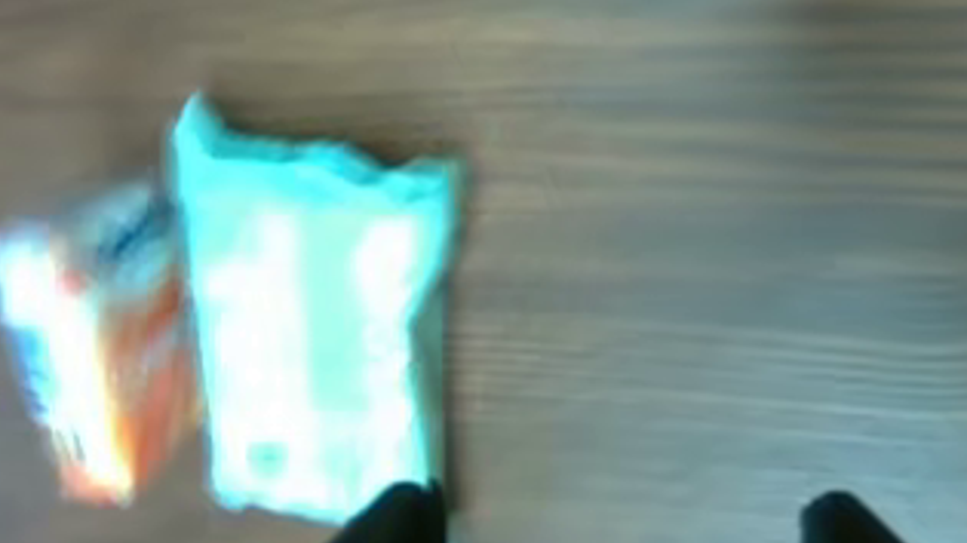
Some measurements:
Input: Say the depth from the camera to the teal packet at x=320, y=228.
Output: Roughly 25.0 centimeters.
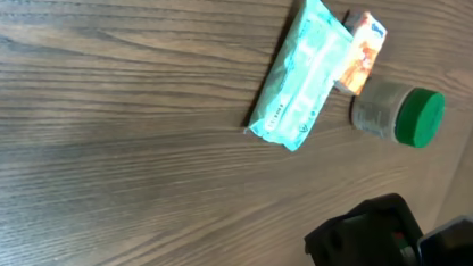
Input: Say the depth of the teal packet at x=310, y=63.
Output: Roughly 33.5 centimeters.
